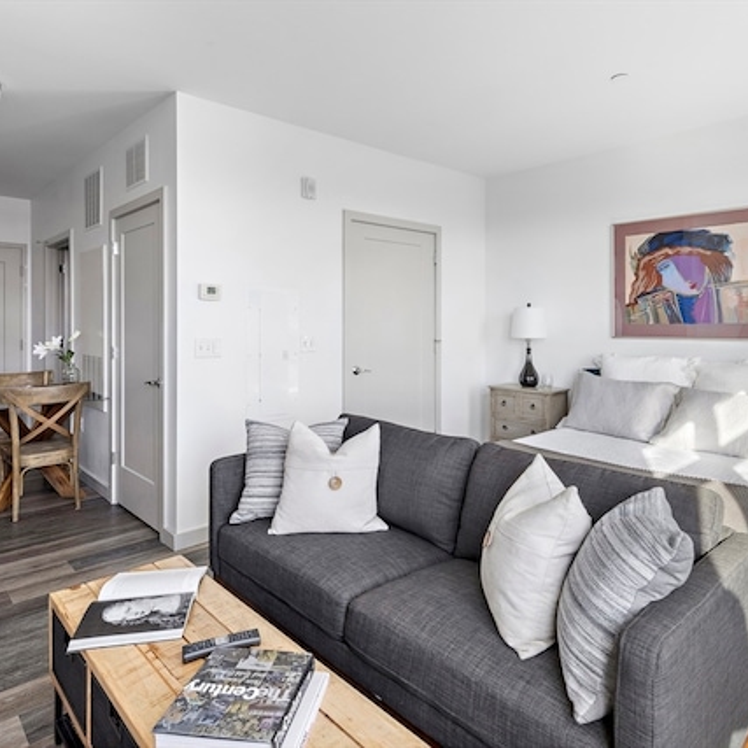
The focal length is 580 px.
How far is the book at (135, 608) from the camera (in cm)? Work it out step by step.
Opposite edges: (67, 652), (206, 569)
Actual size ≈ 45.2 cm
Apparent size = √((206 - 67)² + (652 - 569)²) = 162 px
Depth = focal length × actual size / apparent size = 580 × 45.2 / 162 = 161.8 cm
